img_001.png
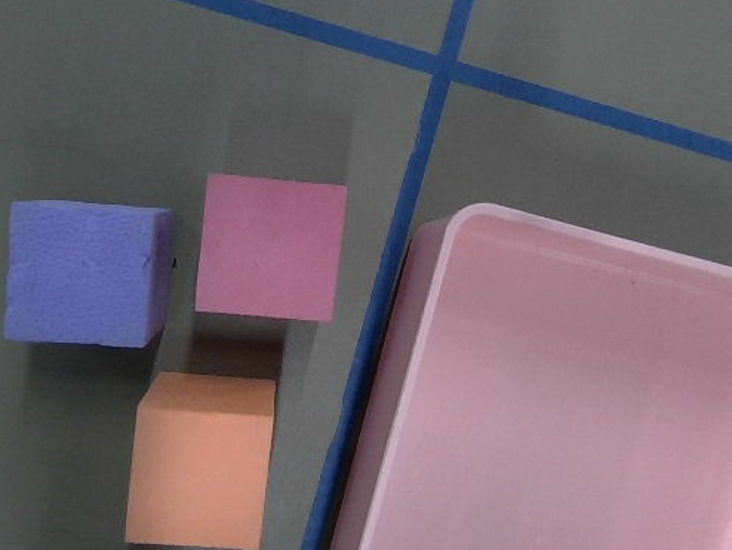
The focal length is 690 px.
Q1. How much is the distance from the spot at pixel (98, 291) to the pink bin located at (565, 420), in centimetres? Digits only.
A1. 25.1

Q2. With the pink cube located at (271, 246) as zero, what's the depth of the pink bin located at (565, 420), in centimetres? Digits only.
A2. 8.8

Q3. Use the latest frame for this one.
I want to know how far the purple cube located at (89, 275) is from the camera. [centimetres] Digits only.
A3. 28.3

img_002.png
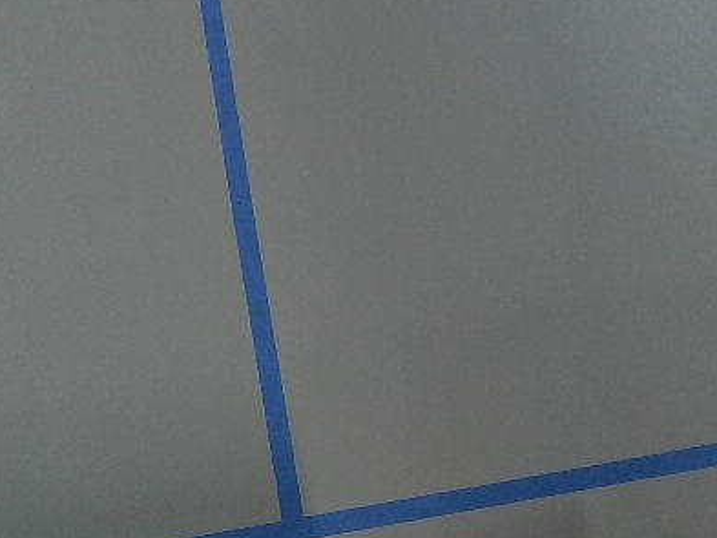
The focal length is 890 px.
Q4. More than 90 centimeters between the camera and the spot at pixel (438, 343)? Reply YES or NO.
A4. NO

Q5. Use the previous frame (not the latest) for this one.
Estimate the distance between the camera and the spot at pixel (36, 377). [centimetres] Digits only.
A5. 34.1

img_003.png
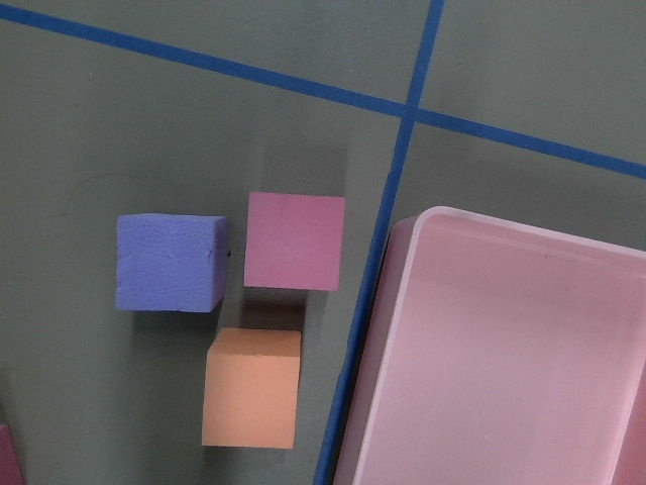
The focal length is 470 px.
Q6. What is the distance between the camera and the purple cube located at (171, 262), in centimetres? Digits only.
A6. 28.8

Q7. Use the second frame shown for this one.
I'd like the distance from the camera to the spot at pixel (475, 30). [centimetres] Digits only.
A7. 43.2

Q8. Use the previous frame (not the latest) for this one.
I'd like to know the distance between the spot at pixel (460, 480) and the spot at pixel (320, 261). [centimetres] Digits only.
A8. 11.7

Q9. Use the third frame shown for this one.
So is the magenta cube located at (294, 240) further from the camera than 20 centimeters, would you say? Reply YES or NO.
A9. YES

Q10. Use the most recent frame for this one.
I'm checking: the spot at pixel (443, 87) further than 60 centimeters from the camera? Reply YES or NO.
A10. NO

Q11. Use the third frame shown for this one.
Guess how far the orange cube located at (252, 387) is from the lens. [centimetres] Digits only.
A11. 29.8

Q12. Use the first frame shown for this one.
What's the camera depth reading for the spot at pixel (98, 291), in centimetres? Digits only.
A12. 28.4

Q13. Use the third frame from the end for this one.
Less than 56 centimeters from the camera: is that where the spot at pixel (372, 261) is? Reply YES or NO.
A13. YES

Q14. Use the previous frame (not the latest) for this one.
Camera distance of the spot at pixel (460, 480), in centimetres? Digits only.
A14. 38.5

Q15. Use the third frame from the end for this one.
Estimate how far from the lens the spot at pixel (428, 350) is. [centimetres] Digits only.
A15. 36.6

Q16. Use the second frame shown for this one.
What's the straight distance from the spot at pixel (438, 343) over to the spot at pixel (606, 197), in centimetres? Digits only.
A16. 10.5

